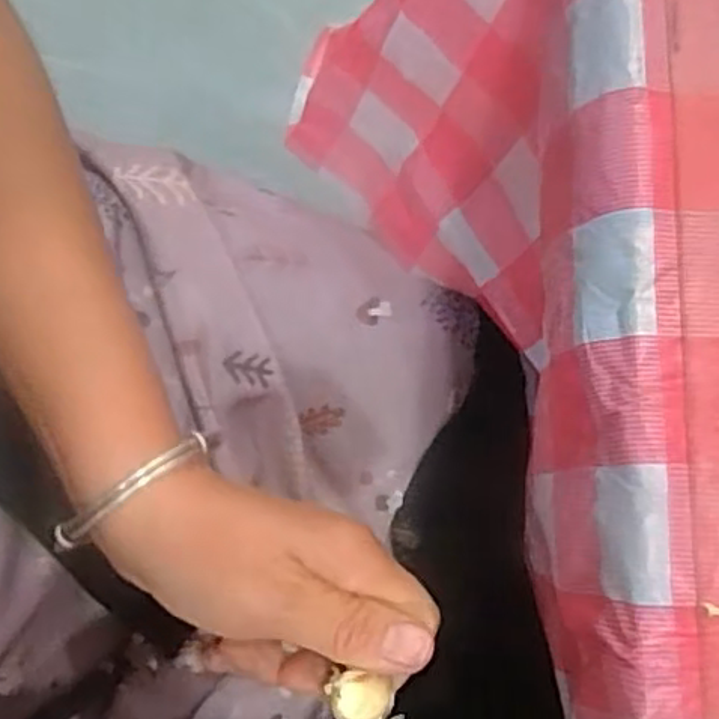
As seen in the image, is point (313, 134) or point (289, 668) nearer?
point (289, 668)

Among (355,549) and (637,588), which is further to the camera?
(355,549)

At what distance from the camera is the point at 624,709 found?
0.232 meters

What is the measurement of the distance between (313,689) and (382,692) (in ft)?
0.090

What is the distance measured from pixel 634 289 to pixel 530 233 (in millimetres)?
152

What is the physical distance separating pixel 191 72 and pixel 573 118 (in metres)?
0.868

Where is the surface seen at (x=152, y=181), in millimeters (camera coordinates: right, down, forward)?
(-103, -89, 444)

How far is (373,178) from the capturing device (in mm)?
465

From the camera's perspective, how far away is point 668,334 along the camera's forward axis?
24.6 cm

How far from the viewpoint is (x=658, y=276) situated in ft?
0.817

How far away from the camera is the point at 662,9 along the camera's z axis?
26.4cm

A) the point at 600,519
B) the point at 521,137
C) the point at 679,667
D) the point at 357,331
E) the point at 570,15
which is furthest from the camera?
the point at 357,331

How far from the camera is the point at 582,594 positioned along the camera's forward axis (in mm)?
263

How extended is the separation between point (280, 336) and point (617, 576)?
25.0cm

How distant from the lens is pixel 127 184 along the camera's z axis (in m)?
0.439

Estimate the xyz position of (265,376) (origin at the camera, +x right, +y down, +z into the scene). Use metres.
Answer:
(-0.046, 0.009, 0.435)

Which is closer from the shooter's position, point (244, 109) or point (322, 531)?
point (322, 531)

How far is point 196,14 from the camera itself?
1067mm

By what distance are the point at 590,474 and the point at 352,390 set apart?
0.685ft

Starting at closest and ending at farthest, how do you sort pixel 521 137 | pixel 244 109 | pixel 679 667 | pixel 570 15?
pixel 679 667, pixel 570 15, pixel 521 137, pixel 244 109

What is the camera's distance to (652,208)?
25.2cm

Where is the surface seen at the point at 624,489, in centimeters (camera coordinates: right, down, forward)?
(7.4, 3.7, 24.2)

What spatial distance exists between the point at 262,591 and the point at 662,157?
0.594 ft
